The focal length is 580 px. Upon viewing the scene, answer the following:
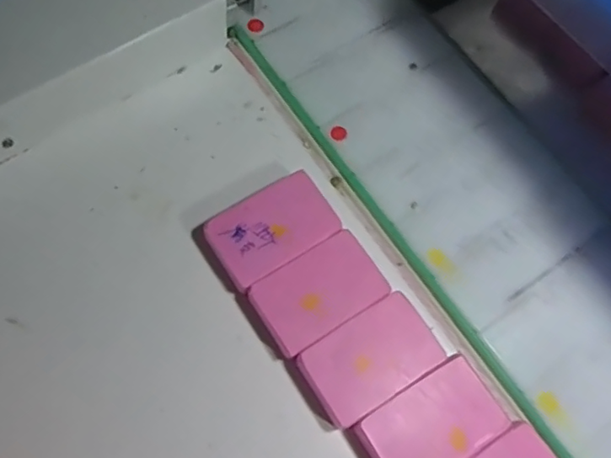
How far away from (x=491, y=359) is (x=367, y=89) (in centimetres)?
17.9

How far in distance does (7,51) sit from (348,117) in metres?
0.203

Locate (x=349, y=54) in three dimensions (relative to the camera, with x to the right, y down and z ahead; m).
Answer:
(0.029, -0.115, 0.383)

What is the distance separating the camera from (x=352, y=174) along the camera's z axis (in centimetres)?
35.4

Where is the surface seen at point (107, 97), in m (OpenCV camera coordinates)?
(-0.122, -0.081, 0.347)

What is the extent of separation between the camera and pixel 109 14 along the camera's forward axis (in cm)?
32.6

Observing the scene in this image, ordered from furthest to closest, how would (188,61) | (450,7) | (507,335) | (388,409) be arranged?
(450,7) → (188,61) → (507,335) → (388,409)

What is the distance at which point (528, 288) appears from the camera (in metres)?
0.339

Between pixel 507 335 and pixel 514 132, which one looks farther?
pixel 514 132

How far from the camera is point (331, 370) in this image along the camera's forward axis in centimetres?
29.8

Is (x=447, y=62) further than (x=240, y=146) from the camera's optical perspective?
Yes

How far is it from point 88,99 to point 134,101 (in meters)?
0.031

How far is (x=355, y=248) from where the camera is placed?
0.324 metres

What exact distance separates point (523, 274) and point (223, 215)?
176 millimetres

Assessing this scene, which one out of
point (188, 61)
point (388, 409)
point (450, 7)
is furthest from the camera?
point (450, 7)

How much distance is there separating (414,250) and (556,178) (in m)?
0.108

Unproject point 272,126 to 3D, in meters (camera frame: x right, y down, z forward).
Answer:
(-0.021, -0.065, 0.365)

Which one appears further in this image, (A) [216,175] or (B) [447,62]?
(B) [447,62]

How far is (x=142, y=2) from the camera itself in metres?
0.338

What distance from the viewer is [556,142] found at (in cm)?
37.7

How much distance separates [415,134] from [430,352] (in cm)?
13.8

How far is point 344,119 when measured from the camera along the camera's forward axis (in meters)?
0.364

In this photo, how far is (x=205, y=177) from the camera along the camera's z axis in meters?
0.344
